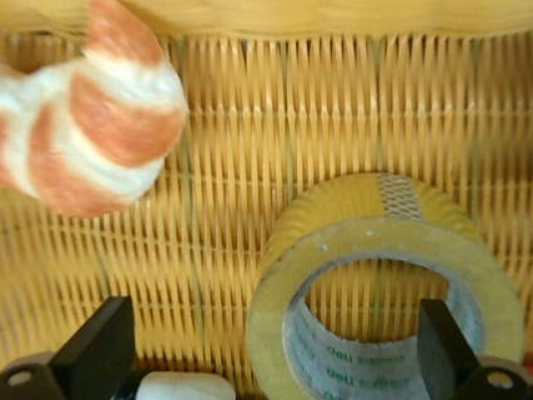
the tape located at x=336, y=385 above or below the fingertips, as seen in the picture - below
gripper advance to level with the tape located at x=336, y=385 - 2.0 in
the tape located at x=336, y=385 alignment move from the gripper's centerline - 0.9 in to the right, 2.0 in down
